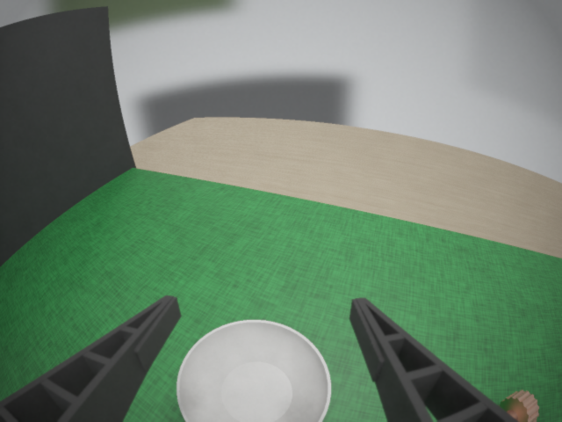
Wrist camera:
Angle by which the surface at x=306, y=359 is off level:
54 deg
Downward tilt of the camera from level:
35 deg
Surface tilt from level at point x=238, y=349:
42 deg
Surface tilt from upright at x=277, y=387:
90 deg
